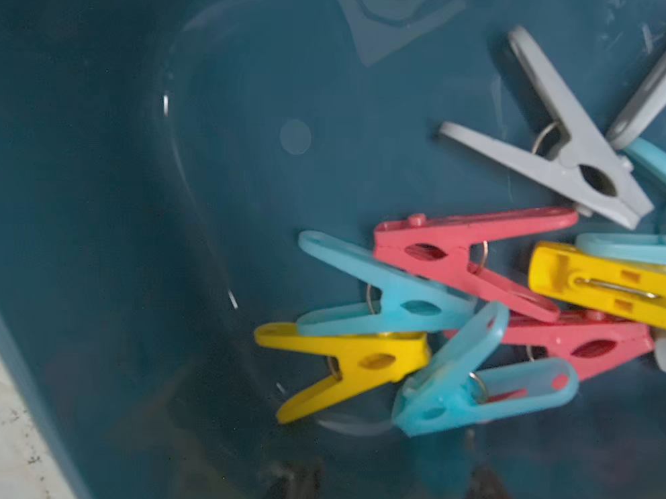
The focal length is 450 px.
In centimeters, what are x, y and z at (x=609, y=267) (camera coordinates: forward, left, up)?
(11.4, -7.3, -0.4)

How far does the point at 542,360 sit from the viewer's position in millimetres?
129

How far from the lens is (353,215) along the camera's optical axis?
139 millimetres

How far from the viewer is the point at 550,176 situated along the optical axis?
0.375 feet

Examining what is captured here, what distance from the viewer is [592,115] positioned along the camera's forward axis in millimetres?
115

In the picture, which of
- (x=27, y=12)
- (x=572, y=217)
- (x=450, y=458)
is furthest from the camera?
(x=450, y=458)

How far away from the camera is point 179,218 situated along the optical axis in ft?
0.48

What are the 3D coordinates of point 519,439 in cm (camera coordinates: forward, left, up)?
(13.6, -5.7, -5.3)

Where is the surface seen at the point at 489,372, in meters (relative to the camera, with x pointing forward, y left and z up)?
(0.135, -0.048, -0.034)

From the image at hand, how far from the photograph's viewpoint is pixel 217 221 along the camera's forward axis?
15.0 cm

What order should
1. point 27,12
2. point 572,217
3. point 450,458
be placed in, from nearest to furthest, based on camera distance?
point 27,12, point 572,217, point 450,458

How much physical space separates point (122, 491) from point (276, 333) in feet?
0.18

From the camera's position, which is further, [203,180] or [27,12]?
[203,180]

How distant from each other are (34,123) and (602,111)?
138 mm

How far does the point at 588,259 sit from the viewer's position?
11.5 cm

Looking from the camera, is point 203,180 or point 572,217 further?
point 203,180

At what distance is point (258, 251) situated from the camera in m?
0.15

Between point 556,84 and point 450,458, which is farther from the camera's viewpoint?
point 450,458

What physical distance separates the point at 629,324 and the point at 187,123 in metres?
0.14

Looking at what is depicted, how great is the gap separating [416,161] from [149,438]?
10.2cm

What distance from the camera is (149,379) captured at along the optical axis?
13.2cm

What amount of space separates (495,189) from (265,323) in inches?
3.35

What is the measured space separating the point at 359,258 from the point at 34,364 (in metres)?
0.08
